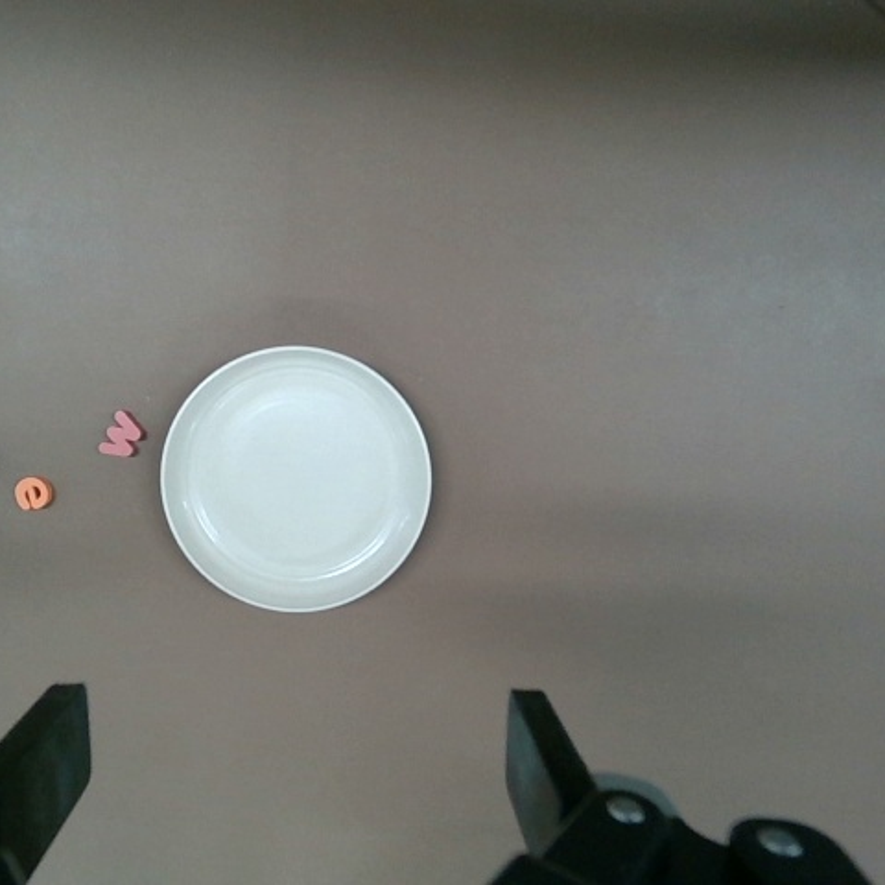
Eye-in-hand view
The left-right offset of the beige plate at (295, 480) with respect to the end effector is 1 inch left.
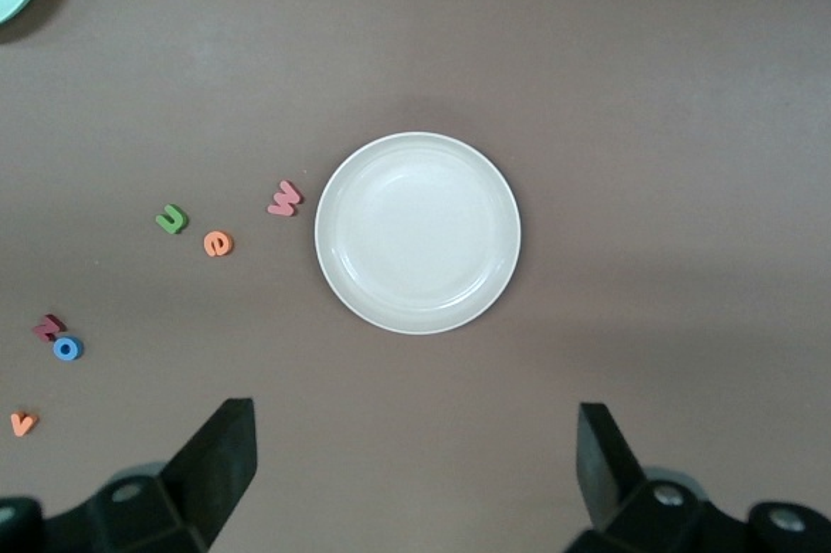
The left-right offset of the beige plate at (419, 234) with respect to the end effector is 1 inch left.
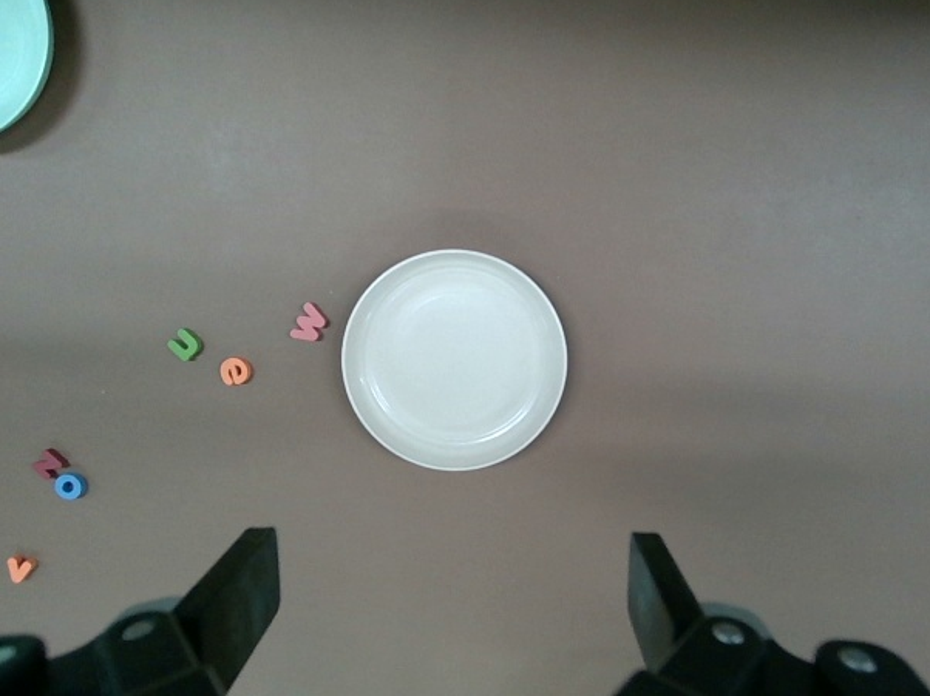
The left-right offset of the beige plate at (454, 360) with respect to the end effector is 1 inch left.
